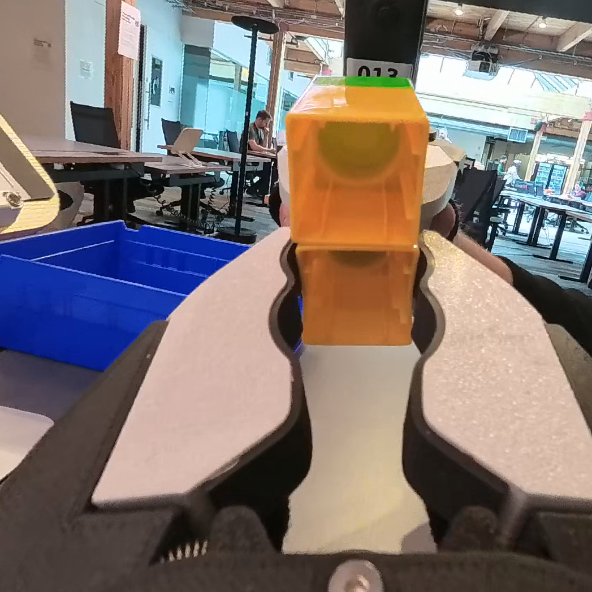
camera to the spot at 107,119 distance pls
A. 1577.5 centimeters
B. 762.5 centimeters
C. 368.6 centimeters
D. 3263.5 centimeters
C
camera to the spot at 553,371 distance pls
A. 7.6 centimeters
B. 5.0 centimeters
A
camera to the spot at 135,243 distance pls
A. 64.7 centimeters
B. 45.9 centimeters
A
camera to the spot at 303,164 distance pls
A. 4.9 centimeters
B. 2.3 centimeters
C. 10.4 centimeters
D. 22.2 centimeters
C
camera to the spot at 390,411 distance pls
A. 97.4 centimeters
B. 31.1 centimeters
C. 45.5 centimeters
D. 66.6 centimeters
C
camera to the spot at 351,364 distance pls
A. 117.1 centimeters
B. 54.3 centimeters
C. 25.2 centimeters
B
